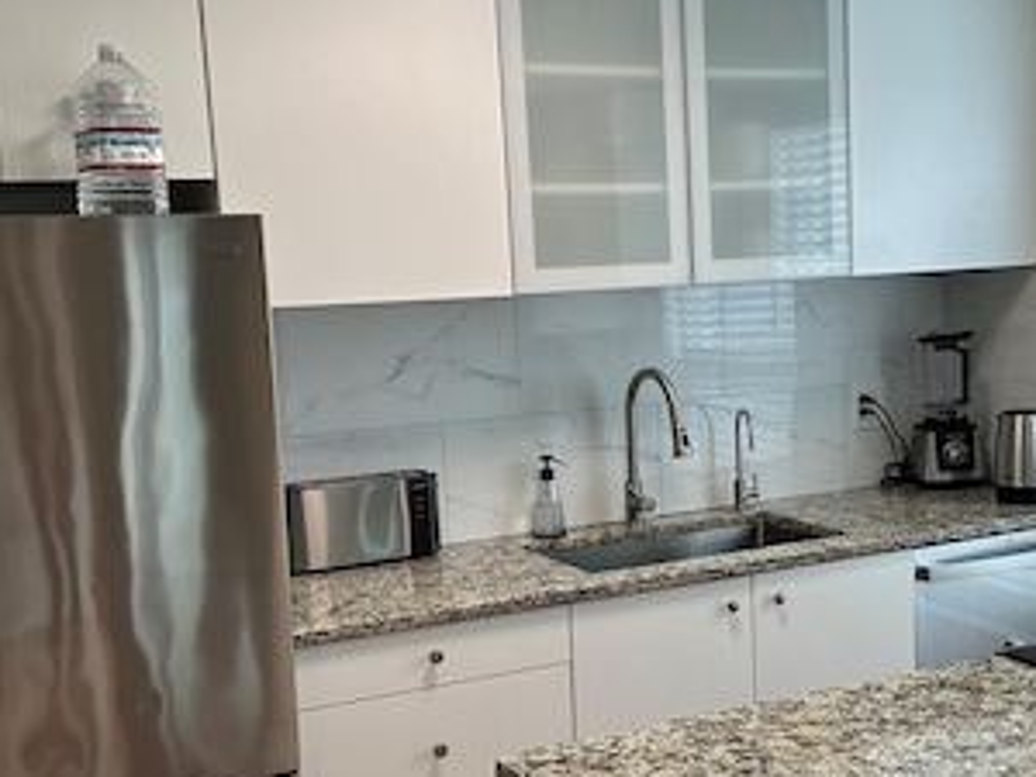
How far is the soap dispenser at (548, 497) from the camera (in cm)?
349.2
